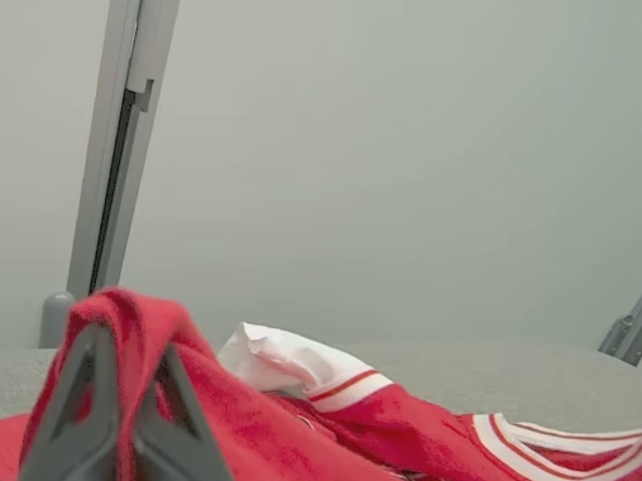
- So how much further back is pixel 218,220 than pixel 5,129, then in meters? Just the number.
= 0.186
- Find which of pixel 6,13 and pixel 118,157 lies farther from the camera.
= pixel 118,157
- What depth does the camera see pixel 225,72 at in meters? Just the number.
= 0.692
